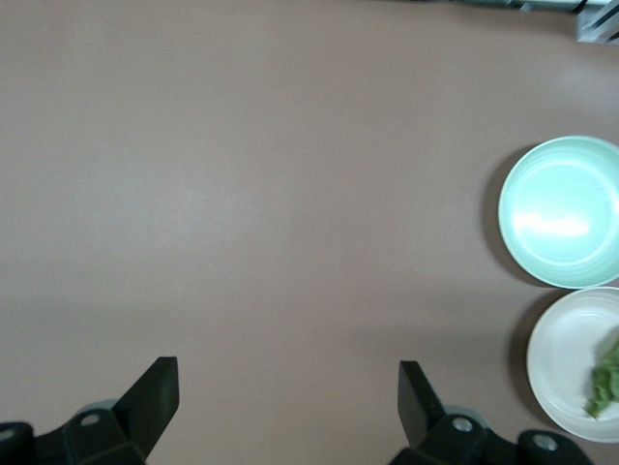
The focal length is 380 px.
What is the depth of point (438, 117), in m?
0.51
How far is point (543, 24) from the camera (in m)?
0.51
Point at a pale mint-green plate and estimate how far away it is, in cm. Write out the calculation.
Pixel: (559, 194)
Endpoints: (558, 139), (558, 286)
Apparent size = 286 - 139 = 147 px
Real size: about 19.4 cm
Depth = focal length * real size / apparent size = 380 * 19.4 / 147 = 50.1 cm
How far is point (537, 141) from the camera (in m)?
0.51
